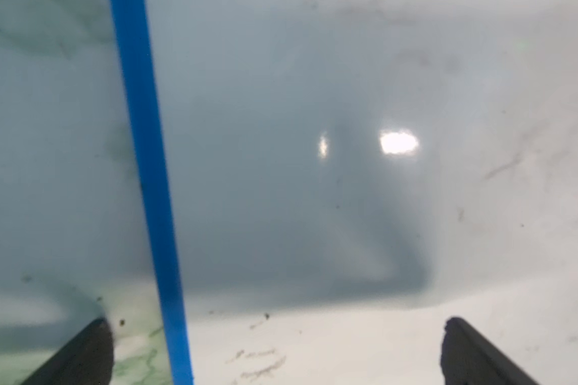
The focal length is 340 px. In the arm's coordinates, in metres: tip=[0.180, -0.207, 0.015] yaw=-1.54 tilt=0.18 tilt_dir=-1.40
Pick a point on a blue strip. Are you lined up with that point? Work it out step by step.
Blue strip: pixel (161, 209)
Where the gripper would land: (266, 315)
Offset right in the picture ≈ -0.025 m
Offset up in the picture ≈ 0.039 m
Picture right, in the arm's axes = (cos(yaw), sin(yaw)) = (cos(-1.54), sin(-1.54)) = (0.031, -1.000)
Picture up, in the arm's axes = (-sin(yaw), cos(yaw)) = (1.000, 0.031)
Move = offset right × picture right + offset up × picture up = -0.025 × (0.031, -1.000) + 0.039 × (1.000, 0.031) = (0.038, 0.026) m
New position = tip + move = (0.180, -0.207) + (0.038, 0.026) = (0.218, -0.181) m
Distance to move = √(0.038² + 0.026²) = 0.046 m
Lined up (within 0.02 m)? 0.046 ≥ 0.02, so no
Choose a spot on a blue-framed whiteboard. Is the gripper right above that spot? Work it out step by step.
Blue-framed whiteboard: pixel (444, 138)
Where the gripper would land: (266, 315)
Offset right in the picture ≈ 0.045 m
Offset up in the picture ≈ 0.051 m
Picture right, in the arm's axes = (cos(yaw), sin(yaw)) = (cos(-1.54), sin(-1.54)) = (0.031, -1.000)
Picture up, in the arm's axes = (-sin(yaw), cos(yaw)) = (1.000, 0.031)
Move = offset right × picture right + offset up × picture up = 0.045 × (0.031, -1.000) + 0.051 × (1.000, 0.031) = (0.052, -0.043) m
New position = tip + move = (0.180, -0.207) + (0.052, -0.043) = (0.232, -0.250) m
Distance to move = √(0.052² + (-0.043)²) = 0.067 m
Lined up (within 0.02 m)? 0.067 ≥ 0.02, so no
